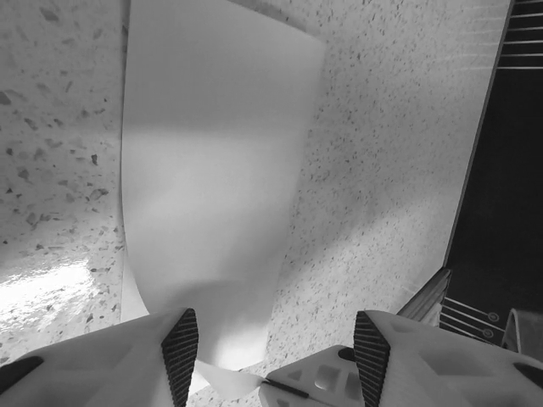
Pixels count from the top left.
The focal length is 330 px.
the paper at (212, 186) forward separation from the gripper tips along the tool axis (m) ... 0.07
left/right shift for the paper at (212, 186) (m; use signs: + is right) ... -0.03
